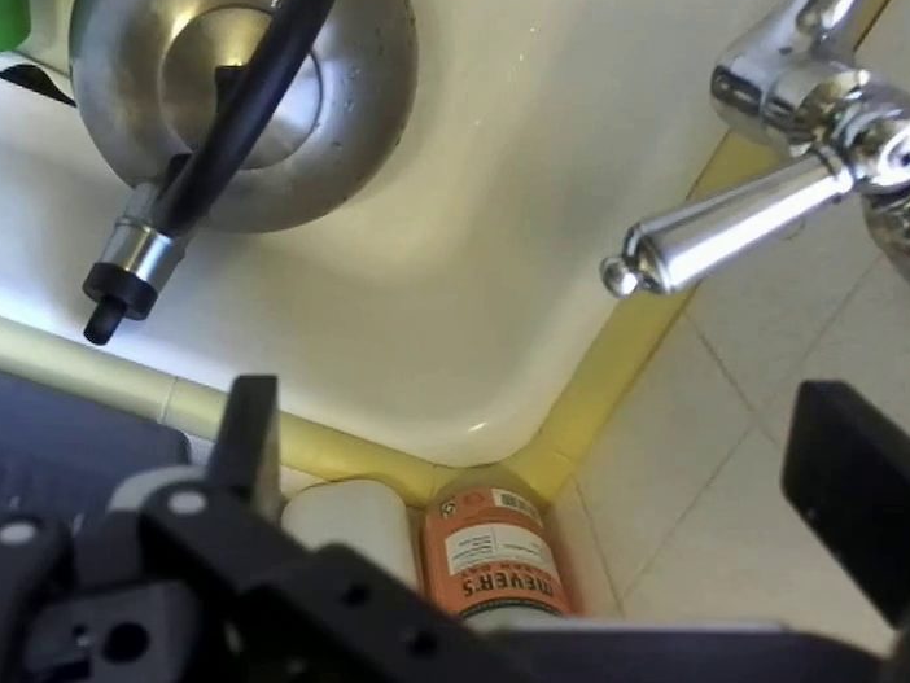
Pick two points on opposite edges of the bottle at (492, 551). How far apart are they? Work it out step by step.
Real span ≈ 6.5 cm
Edges: (420, 564), (549, 542)
Apparent span = √((549 − 420)² + (564 − 542)²) = 131 px
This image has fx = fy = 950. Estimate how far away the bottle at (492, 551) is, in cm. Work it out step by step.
Distance from the camera = focal length × real span / apparent span = 950 × 6.5 / 131 = 47.1 cm
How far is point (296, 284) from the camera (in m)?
0.59
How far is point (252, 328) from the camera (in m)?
0.54
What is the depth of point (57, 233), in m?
0.53
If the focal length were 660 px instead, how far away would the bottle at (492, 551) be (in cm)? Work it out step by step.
Distance from the camera = focal length × real span / apparent span = 660 × 6.5 / 131 = 32.7 cm
